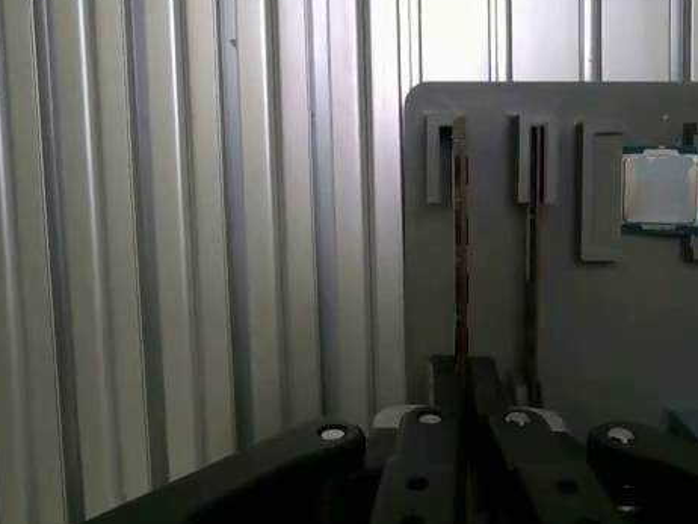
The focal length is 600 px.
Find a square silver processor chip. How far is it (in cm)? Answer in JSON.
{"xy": [664, 178], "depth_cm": 24.6}
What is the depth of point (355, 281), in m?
0.265
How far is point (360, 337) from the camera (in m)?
0.267
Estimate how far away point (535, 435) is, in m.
0.105
